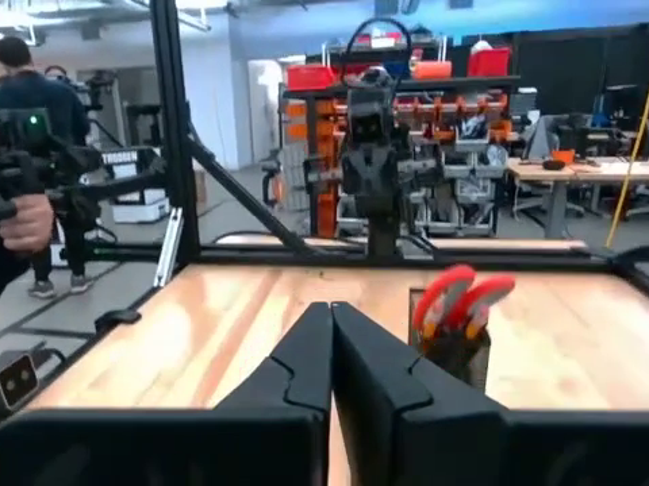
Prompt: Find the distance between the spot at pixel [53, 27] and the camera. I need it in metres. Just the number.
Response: 4.220

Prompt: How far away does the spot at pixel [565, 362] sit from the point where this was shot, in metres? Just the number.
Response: 0.488

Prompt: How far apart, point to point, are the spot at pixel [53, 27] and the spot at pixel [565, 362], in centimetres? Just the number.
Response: 537.1

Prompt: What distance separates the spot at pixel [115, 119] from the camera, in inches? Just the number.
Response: 159.5

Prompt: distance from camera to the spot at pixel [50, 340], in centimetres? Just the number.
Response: 213.3

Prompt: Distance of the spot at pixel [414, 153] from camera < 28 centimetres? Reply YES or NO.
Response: NO.

